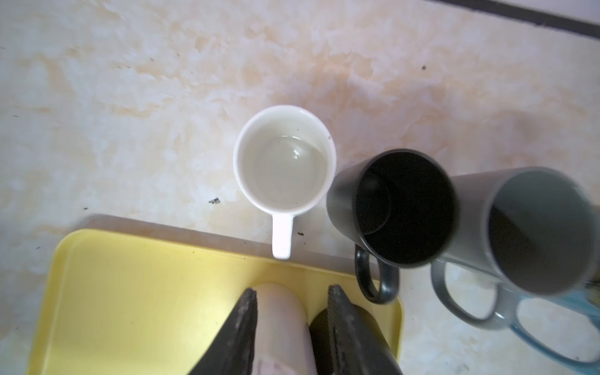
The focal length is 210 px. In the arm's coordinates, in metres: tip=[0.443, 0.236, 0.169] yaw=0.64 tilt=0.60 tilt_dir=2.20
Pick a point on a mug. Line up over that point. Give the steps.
Mug: at (284, 150)
Spot straight below the gripper: (288, 255)
Offset right in the image ≈ -0.004 m
Offset up in the image ≈ 0.103 m
Image right, in the arm's axes = (cos(yaw), sin(yaw)) = (cos(0.64), sin(0.64)) = (0.802, 0.597)
Image up, in the arm's axes = (-sin(yaw), cos(yaw)) = (-0.597, 0.802)
Move = offset right * image right + offset up * image up = -0.004 * (0.802, 0.597) + 0.103 * (-0.597, 0.802) = (-0.065, 0.080) m
Goal = tip + move = (0.443, 0.236) + (-0.065, 0.080) = (0.378, 0.316) m
Length of the move = sqrt((-0.065)^2 + 0.080^2) = 0.103 m
Lined up already (within 0.02 m)? 0.103 >= 0.02, so no
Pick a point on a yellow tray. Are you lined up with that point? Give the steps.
Yellow tray: at (140, 297)
Spot straight below the gripper: (288, 255)
Offset right in the image ≈ -0.166 m
Offset up in the image ≈ -0.054 m
Image right, in the arm's axes = (cos(yaw), sin(yaw)) = (cos(0.64), sin(0.64)) = (0.802, 0.597)
Image up, in the arm's axes = (-sin(yaw), cos(yaw)) = (-0.597, 0.802)
Move = offset right * image right + offset up * image up = -0.166 * (0.802, 0.597) + (-0.054) * (-0.597, 0.802) = (-0.101, -0.142) m
Goal = tip + move = (0.443, 0.236) + (-0.101, -0.142) = (0.342, 0.094) m
Length of the move = sqrt((-0.101)^2 + (-0.142)^2) = 0.174 m
Lined up (within 0.02 m)? 0.174 >= 0.02, so no
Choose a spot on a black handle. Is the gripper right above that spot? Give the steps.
Black handle: at (382, 296)
Spot straight below the gripper: (288, 255)
Offset right in the image ≈ 0.077 m
Offset up in the image ≈ -0.031 m
Image right, in the arm's axes = (cos(yaw), sin(yaw)) = (cos(0.64), sin(0.64)) = (0.802, 0.597)
Image up, in the arm's axes = (-sin(yaw), cos(yaw)) = (-0.597, 0.802)
Move = offset right * image right + offset up * image up = 0.077 * (0.802, 0.597) + (-0.031) * (-0.597, 0.802) = (0.080, 0.021) m
Goal = tip + move = (0.443, 0.236) + (0.080, 0.021) = (0.523, 0.257) m
Length of the move = sqrt(0.080^2 + 0.021^2) = 0.083 m
Lined up (within 0.02 m)? 0.083 >= 0.02, so no
